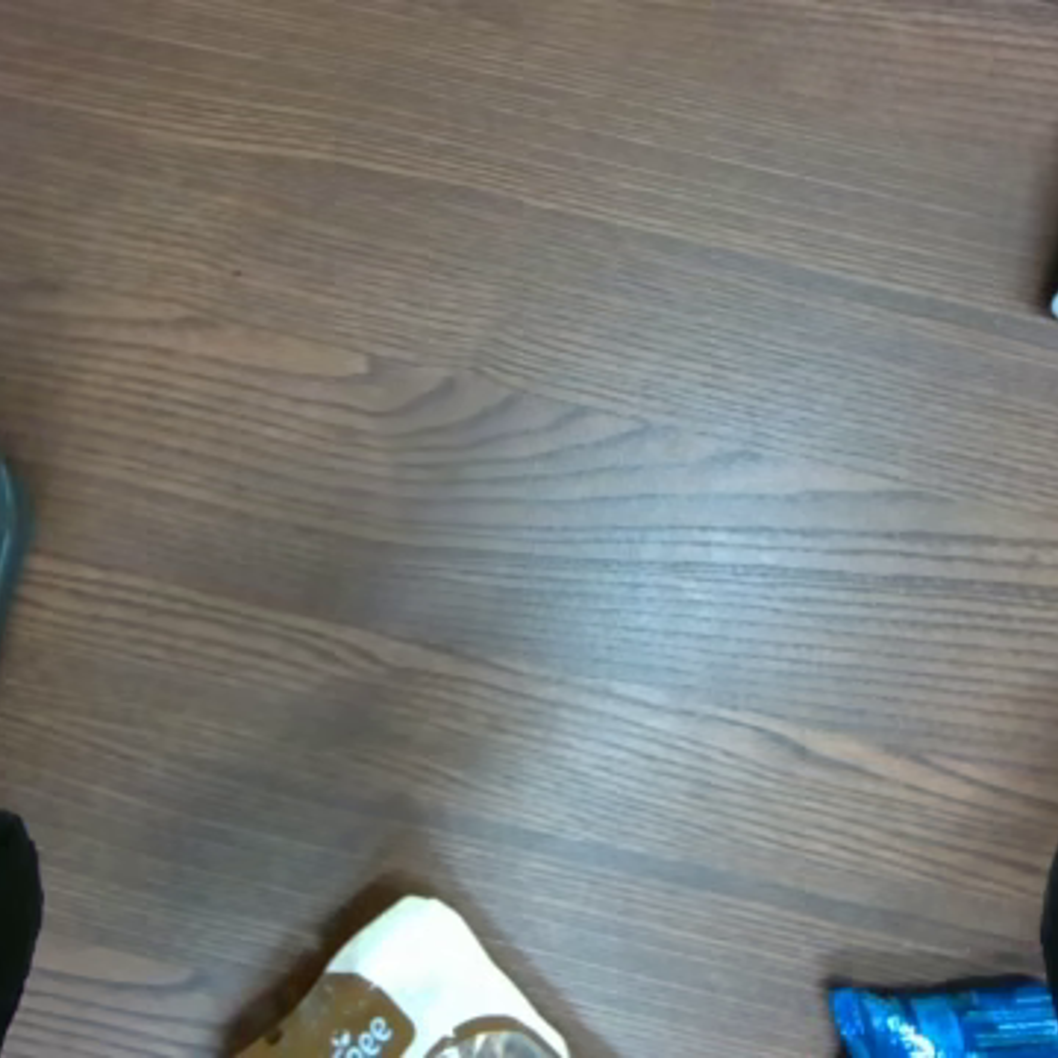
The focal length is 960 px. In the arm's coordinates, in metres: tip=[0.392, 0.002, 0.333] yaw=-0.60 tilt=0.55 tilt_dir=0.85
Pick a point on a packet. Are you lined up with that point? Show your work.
Packet: at (415, 997)
Where the gripper would land: (470, 671)
Error right in the image ≈ -0.022 m
Error up in the image ≈ -0.135 m
Image right, in the arm's axes = (cos(yaw), sin(yaw)) = (cos(-0.60), sin(-0.60)) = (0.825, -0.565)
Image up, in the arm's axes = (-sin(yaw), cos(yaw)) = (0.565, 0.825)
Move = error right × image right + error up × image up = -0.022 × (0.825, -0.565) + (-0.135) × (0.565, 0.825) = (-0.094, -0.099) m
Target = tip + move = (0.392, 0.002) + (-0.094, -0.099) = (0.298, -0.097) m
Length of the move = √((-0.094)² + (-0.099)²) = 0.137 m
Lined up (within 0.02 m)? 0.137 ≥ 0.02, so no
